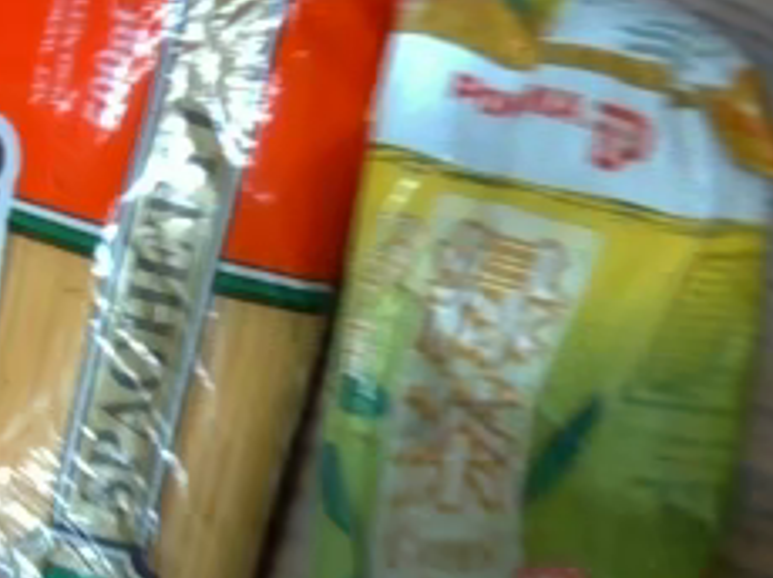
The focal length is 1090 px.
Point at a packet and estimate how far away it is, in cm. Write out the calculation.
Location: (546, 351)
Opposite edges: (330, 377), (736, 456)
Size in the image = √((736 − 330)² + (456 − 377)²) = 414 px
True size ≈ 6.6 cm
Distance = focal length × true size / size in the image = 1090 × 6.6 / 414 = 17.4 cm
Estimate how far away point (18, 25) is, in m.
0.171
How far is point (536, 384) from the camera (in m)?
0.161
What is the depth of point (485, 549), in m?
0.164
